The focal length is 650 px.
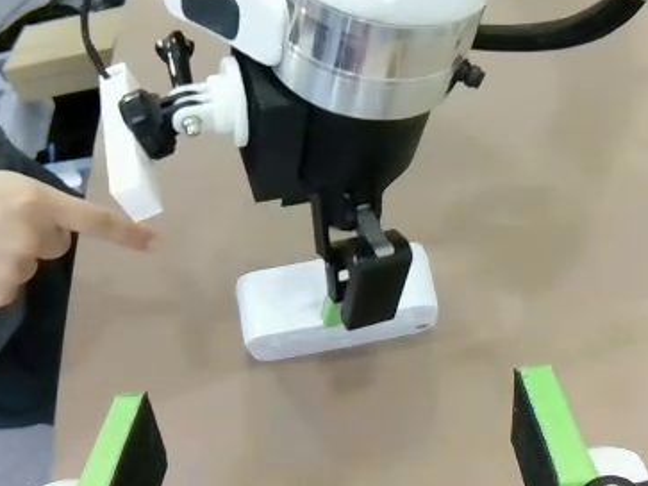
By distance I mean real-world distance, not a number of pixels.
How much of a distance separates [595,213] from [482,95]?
0.152 m

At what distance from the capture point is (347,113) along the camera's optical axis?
9.87 inches

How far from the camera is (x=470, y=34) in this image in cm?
23.5

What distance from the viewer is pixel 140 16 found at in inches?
26.35

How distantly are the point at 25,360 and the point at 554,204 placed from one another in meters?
0.663

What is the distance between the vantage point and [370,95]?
242 millimetres

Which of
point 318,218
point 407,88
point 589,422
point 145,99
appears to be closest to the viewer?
point 407,88

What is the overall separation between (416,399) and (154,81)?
39.7 centimetres

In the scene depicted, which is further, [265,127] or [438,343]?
[438,343]

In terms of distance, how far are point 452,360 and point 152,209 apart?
28.4 cm

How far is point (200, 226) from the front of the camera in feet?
1.787

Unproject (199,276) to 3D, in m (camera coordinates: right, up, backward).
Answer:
(-0.102, -0.027, -0.525)

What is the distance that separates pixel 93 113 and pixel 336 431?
1465mm

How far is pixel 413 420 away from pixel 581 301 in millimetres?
162

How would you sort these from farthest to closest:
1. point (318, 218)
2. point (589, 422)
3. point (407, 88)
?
point (589, 422), point (318, 218), point (407, 88)

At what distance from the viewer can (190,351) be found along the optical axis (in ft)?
1.627

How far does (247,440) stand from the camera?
46.2cm

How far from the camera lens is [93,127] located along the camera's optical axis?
5.462 feet

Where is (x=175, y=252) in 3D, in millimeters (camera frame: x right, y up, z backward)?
(-124, -9, -535)

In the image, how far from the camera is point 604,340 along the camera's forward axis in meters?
0.466

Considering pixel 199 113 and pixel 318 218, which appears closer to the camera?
pixel 199 113

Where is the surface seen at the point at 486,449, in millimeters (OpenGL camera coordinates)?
(116, -149, -442)

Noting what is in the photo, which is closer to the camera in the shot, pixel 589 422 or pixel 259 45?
pixel 259 45
